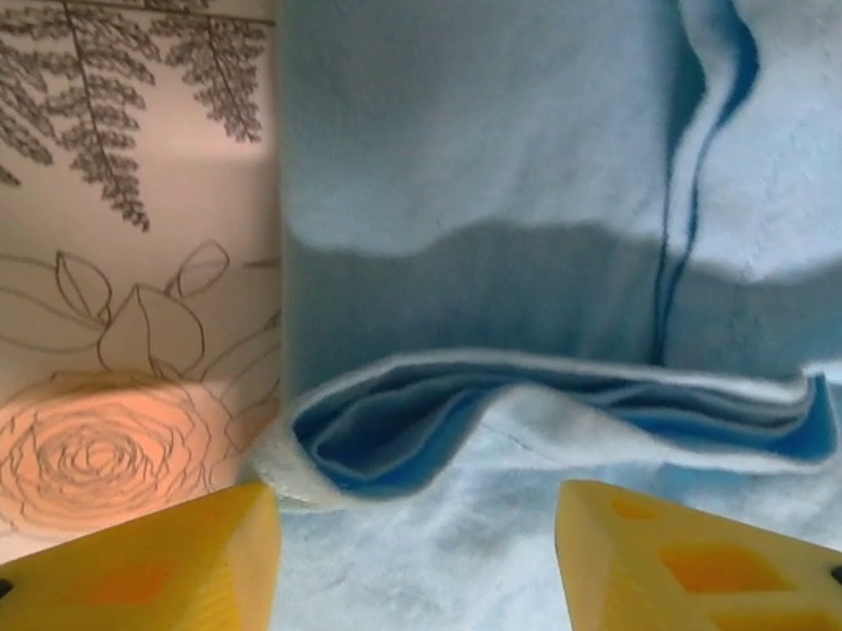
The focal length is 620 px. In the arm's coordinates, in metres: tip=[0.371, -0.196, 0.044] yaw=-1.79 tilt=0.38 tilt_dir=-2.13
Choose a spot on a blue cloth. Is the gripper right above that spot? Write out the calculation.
Blue cloth: at (596, 156)
Going straight down, the gripper lands at: (390, 447)
Error right in the picture ≈ 0.040 m
Error up in the picture ≈ 0.043 m
Picture right, in the arm's axes = (cos(yaw), sin(yaw)) = (cos(-1.79), sin(-1.79)) = (-0.217, -0.976)
Picture up, in the arm's axes = (-sin(yaw), cos(yaw)) = (0.976, -0.217)
Move = error right × picture right + error up × picture up = 0.040 × (-0.217, -0.976) + 0.043 × (0.976, -0.217) = (0.033, -0.048) m
New position = tip + move = (0.371, -0.196) + (0.033, -0.048) = (0.404, -0.244) m
Distance to move = √(0.033² + (-0.048)²) = 0.058 m
Lined up (within 0.02 m)? 0.058 ≥ 0.02, so no
